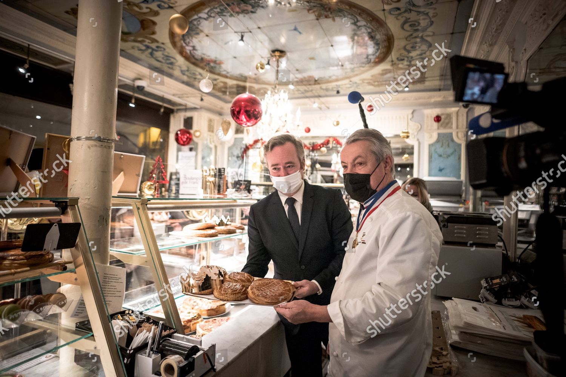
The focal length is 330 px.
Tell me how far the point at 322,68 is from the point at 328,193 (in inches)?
217

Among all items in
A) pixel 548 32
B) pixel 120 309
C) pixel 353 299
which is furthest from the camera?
pixel 548 32

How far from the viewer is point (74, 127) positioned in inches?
63.1

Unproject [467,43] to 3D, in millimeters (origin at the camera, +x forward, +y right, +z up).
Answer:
(5379, 3041, 2400)

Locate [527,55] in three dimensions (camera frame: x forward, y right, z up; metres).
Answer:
(3.11, 2.33, 1.27)

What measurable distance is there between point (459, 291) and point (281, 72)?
234 inches

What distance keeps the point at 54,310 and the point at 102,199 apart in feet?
1.72

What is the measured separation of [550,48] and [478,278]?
1.84 meters

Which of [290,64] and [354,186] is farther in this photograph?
[290,64]

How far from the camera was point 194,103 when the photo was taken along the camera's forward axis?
9.70m

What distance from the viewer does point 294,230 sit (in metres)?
1.96

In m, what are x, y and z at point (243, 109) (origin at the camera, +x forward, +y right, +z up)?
(3.99, -0.48, 0.96)

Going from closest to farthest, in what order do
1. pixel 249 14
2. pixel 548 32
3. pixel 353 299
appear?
pixel 353 299 < pixel 548 32 < pixel 249 14

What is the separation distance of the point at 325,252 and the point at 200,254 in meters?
1.34

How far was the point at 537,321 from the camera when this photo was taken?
65.2 inches

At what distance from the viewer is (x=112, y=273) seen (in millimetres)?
1551

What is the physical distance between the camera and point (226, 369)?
59.9 inches

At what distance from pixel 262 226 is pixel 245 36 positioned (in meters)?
4.67

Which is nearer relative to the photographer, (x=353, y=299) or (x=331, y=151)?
(x=353, y=299)

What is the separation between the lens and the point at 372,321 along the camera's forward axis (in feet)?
3.99

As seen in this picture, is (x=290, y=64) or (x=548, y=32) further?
(x=290, y=64)

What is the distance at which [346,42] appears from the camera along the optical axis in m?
5.68

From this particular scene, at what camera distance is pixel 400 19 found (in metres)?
4.93
